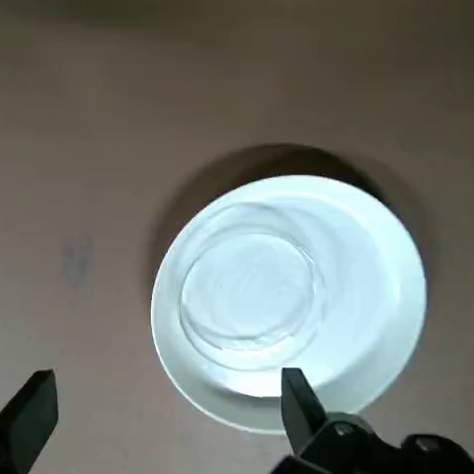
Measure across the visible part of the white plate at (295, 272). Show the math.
Actual size ≈ 18.5 cm
Edges: (154, 339), (421, 264)
Apparent size = sqrt((421 - 154)^2 + (339 - 264)^2) = 277 px
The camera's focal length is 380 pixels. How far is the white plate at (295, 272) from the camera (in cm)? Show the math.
Distance from the camera = focal length * actual size / apparent size = 380 * 18.5 / 277 = 25.4 cm
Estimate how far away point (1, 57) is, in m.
0.234
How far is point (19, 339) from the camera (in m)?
0.277
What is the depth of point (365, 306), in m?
0.276
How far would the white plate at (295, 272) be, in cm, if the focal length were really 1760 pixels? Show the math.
Distance from the camera = focal length * actual size / apparent size = 1760 * 18.5 / 277 = 117.5 cm
